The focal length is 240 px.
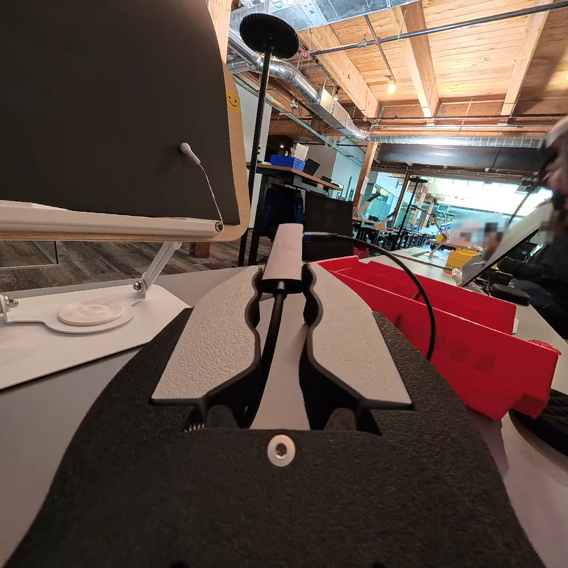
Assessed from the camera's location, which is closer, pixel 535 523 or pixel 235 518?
pixel 235 518

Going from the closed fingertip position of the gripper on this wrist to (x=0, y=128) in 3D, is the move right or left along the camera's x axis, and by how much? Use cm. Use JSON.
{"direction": "left", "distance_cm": 18.4}

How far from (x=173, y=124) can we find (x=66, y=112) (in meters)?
0.093

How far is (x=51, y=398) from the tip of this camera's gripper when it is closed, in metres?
0.212

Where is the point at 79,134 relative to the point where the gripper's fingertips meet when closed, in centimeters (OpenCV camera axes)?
(-16.0, -10.9, 4.4)

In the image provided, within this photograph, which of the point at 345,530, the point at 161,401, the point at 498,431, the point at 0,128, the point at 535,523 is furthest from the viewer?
the point at 498,431

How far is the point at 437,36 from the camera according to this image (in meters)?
3.358

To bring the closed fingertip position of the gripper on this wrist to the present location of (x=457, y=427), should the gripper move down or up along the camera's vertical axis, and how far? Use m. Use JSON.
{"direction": "down", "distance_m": 0.043}

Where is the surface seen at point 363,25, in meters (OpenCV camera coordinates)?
(1.131, -3.676, 3.394)

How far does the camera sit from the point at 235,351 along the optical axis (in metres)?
0.076

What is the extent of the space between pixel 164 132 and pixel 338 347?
0.278 meters

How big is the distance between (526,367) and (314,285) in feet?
0.904

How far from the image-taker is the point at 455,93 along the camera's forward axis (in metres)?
4.511

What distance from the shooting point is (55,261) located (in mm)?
2121

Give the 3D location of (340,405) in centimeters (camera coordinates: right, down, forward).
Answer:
(1.6, 3.4, 6.6)

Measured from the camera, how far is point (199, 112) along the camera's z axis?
0.909ft

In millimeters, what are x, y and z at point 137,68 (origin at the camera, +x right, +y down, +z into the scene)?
(-139, -204, 226)

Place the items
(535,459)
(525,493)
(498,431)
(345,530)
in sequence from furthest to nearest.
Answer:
(498,431) → (535,459) → (525,493) → (345,530)

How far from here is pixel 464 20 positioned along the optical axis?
9.698 feet

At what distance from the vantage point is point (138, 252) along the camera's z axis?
281.8 cm

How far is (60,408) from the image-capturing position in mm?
183

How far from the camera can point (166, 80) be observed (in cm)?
24.8

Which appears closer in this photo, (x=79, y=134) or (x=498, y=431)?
(x=79, y=134)

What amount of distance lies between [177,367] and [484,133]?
6530 mm

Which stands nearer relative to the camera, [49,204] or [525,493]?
[49,204]

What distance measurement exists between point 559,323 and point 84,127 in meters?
2.328

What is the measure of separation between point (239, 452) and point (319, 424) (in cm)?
19.3
